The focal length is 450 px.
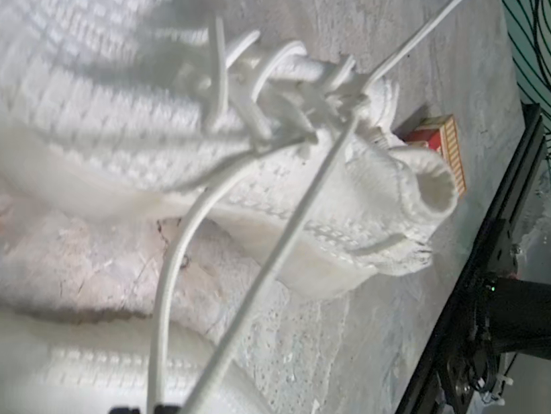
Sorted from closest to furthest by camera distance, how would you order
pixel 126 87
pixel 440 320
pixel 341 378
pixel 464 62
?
pixel 126 87
pixel 341 378
pixel 440 320
pixel 464 62

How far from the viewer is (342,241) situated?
21.7 cm

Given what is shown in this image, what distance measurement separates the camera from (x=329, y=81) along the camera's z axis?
0.196 m

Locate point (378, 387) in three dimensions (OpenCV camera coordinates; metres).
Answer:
(0.069, 0.123, 0.380)

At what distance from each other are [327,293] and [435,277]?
0.239m

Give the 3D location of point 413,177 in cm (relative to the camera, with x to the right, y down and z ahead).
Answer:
(5.9, -1.4, 23.5)

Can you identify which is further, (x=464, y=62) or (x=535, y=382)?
(x=535, y=382)

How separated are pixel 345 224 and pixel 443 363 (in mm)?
292

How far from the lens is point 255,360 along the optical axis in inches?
10.40

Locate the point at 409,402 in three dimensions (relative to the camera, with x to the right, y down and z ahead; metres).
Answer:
(0.098, 0.145, 0.420)

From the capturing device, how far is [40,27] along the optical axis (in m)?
0.116

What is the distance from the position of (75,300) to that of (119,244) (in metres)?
0.029

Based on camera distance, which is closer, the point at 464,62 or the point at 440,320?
the point at 440,320

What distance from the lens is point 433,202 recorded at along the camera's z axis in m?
0.244

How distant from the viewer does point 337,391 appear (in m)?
0.334

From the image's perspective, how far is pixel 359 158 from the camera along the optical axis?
7.99 inches

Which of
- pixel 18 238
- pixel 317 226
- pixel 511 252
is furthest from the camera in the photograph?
pixel 511 252

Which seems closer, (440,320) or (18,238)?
(18,238)

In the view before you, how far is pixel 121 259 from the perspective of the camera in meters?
0.191

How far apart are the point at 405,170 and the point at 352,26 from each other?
0.147 meters

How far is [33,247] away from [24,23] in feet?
0.278

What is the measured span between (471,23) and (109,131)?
48.5 centimetres

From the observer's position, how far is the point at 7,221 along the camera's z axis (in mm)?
153
